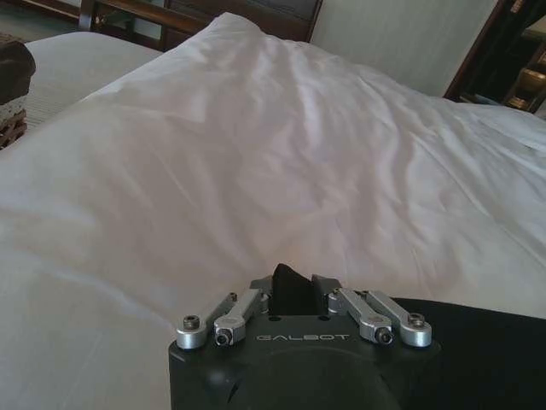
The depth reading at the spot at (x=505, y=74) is 3091mm.
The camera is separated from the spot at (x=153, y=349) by 136mm.
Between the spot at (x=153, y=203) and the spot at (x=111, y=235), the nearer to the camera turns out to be the spot at (x=111, y=235).
